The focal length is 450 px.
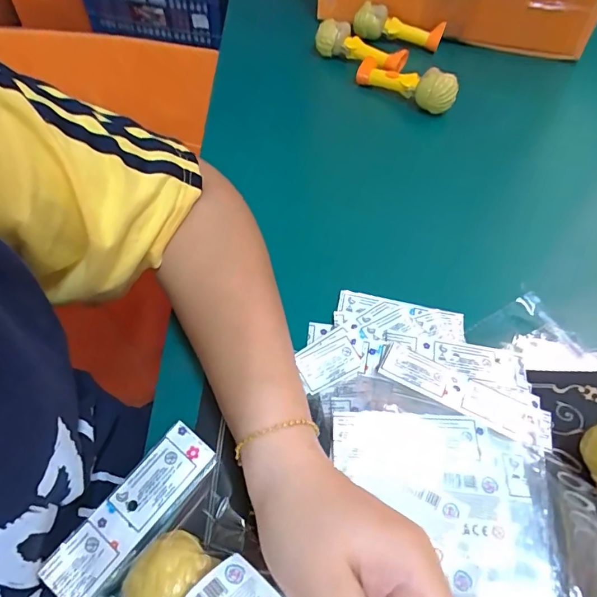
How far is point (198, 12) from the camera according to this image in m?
1.756

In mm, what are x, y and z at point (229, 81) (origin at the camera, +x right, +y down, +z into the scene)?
(-273, -864, 1791)

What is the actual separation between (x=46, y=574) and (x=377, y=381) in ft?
0.710

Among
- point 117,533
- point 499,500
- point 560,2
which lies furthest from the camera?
point 560,2

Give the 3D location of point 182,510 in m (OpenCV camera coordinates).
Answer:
(-0.064, 0.117, 0.248)

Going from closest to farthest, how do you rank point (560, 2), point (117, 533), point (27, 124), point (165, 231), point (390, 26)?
point (27, 124), point (117, 533), point (165, 231), point (560, 2), point (390, 26)

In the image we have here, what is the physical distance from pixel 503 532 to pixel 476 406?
74 mm

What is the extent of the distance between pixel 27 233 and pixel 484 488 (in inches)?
11.56

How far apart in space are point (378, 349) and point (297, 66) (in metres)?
1.381

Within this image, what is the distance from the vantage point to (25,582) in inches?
8.45

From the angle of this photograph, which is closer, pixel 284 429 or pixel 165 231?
pixel 284 429

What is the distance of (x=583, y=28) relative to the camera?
2.079 feet

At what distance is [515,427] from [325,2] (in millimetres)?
674

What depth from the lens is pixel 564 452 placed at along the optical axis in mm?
292

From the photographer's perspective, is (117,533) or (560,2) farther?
(560,2)

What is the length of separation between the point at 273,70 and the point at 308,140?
1.108 ft

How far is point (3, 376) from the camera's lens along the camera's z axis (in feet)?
0.663

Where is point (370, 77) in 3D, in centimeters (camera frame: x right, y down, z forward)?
(9.1, -28.1, 57.0)

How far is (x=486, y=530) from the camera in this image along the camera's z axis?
25.5 cm

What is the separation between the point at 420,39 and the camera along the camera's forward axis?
640 millimetres

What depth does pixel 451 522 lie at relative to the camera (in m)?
0.258

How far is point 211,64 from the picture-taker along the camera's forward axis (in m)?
0.725

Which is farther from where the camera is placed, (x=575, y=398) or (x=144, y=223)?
(x=575, y=398)
